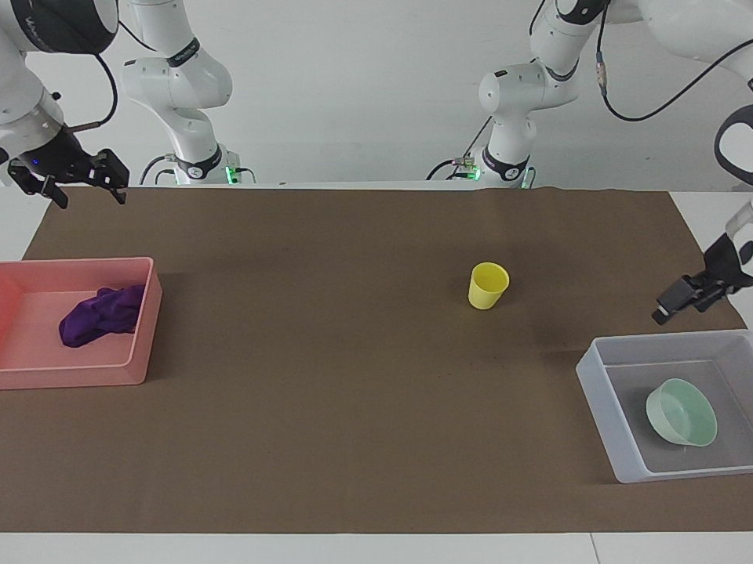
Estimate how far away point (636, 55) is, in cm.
162.0
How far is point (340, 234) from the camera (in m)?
1.16
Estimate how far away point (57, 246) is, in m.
1.12
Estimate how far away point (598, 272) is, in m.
1.10
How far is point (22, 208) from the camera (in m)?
1.18
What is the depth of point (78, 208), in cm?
118.5
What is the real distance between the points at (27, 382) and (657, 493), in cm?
112.8
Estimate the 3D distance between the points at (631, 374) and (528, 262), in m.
0.31
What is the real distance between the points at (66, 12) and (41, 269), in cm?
62.1
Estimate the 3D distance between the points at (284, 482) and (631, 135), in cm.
188.6
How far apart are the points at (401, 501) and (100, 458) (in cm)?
52.6
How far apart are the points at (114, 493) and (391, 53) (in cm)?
145.9
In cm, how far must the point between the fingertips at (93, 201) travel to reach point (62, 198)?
4.3
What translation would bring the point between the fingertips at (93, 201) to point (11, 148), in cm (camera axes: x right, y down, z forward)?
0.4, -3.1, -19.0
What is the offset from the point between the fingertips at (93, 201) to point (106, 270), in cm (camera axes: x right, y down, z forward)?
-9.7, 10.3, 23.2
